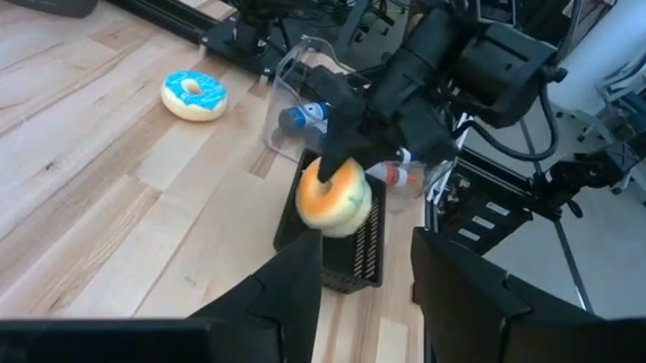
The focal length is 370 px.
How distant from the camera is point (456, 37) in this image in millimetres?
321

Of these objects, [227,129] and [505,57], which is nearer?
[505,57]

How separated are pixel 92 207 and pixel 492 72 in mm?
383

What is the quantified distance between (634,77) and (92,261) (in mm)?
4732

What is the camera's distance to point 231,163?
46.1 cm

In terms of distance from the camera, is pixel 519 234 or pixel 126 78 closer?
pixel 126 78

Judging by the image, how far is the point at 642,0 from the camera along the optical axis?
3.328 m

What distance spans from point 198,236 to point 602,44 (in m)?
4.688

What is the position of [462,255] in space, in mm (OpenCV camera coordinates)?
(32, 17, 84)

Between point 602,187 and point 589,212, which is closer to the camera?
point 602,187

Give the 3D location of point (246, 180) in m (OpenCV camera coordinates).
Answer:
(-0.093, -0.002, 0.452)

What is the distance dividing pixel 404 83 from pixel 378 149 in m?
0.070

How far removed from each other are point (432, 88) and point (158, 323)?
1.091ft

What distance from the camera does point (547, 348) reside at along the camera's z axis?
4.8 centimetres

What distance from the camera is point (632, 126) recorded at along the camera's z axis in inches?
134.96

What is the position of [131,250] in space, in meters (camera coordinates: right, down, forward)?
(-0.174, 0.063, 0.341)

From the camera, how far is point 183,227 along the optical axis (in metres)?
0.377

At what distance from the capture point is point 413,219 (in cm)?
52.4

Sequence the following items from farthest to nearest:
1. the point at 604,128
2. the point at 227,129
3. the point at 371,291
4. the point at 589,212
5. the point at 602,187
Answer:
the point at 604,128
the point at 589,212
the point at 602,187
the point at 227,129
the point at 371,291

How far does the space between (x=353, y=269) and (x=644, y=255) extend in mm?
3191

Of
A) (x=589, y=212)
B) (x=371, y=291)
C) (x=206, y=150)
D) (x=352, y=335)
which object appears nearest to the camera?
(x=352, y=335)

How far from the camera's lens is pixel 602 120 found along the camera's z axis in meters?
3.927

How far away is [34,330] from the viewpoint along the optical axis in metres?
0.036
